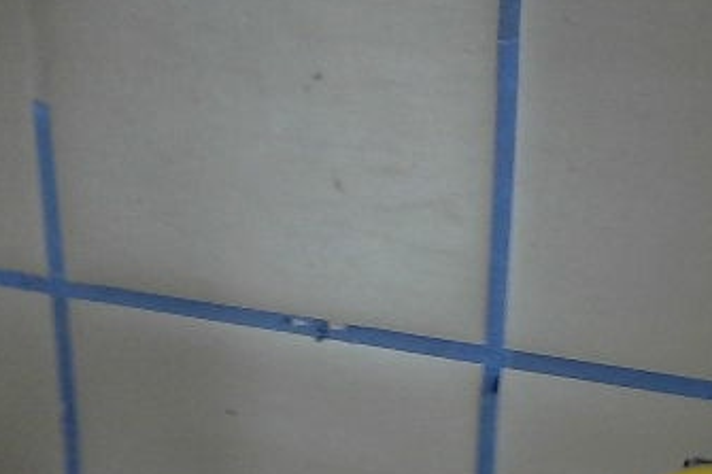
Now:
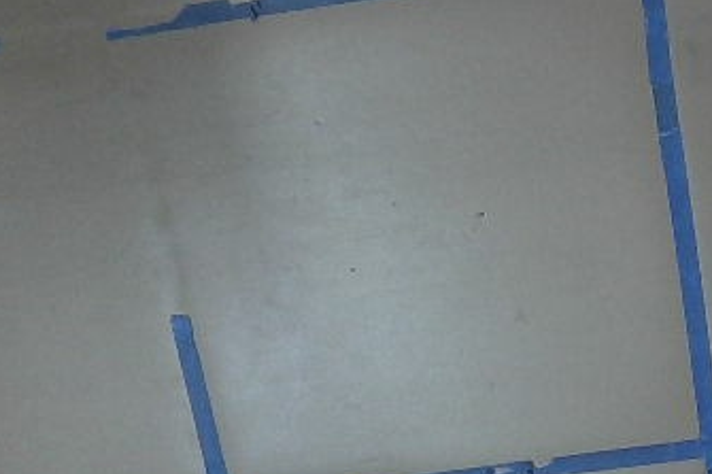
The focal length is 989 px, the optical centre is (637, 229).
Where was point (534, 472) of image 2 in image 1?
[327, 332]
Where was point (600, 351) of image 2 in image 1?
[406, 238]
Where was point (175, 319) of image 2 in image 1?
[35, 105]
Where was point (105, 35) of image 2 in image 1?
out of view
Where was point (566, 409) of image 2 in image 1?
[366, 283]
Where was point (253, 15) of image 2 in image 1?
out of view
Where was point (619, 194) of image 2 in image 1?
[449, 90]
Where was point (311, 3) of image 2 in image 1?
out of view
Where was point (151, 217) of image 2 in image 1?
[26, 2]
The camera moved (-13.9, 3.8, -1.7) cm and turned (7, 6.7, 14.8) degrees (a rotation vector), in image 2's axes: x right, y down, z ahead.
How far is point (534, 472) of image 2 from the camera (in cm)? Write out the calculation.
Same point in image 1: (327, 332)
Lens distortion: small
With the camera's turn undone = (327, 332) rotated by (-7, -6.7, -14.8) degrees = (242, 560)
Shift in x = 242 - 534 = -292 px
Pixels from centre = 242 - 637 = -395 px
Depth = (focal length * move right - pixels from centre * move ahead) / shift = (989 * (-13.9) - (-395) * (-1.7)) / (-292) = (-13747.1 - 671.5) / (-292) = -14418.6 / (-292) = 49.4 cm
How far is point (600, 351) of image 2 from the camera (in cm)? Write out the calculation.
Same point in image 1: (406, 238)
Lens distortion: small
With the camera's turn undone = (406, 238) rotated by (-7, -6.7, -14.8) degrees = (304, 438)
Shift in x = 304 - 600 = -296 px
Pixels from centre = 304 - 637 = -333 px
Depth = (focal length * move right - pixels from centre * move ahead) / shift = (989 * (-13.9) - (-333) * (-1.7)) / (-296) = (-13747.1 - 566.1) / (-296) = -14313.2 / (-296) = 48.4 cm
